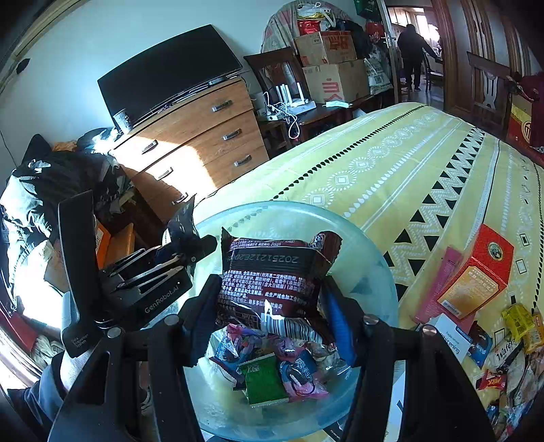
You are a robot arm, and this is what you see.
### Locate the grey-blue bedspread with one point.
This photo doesn't show any grey-blue bedspread.

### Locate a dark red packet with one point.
(272, 272)

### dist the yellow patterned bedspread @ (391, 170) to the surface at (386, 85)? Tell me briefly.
I'd say 155.9 centimetres.

